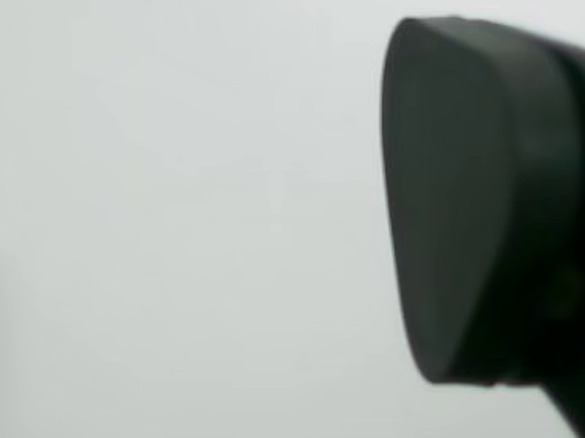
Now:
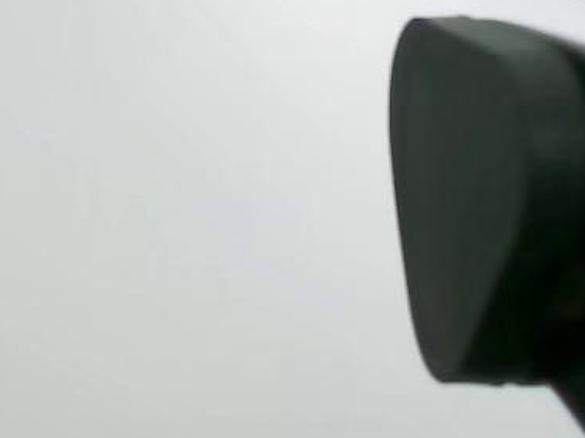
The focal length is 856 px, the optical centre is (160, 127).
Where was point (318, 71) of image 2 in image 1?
out of view
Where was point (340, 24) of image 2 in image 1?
out of view
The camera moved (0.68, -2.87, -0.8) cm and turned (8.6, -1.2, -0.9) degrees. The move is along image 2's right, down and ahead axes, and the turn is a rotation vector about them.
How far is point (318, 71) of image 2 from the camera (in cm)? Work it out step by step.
Same point in image 1: out of view, so can't triangulate
Depth ~ 25.9 cm
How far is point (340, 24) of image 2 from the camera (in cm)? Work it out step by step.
Same point in image 1: out of view, so can't triangulate
Depth ~ 26.7 cm
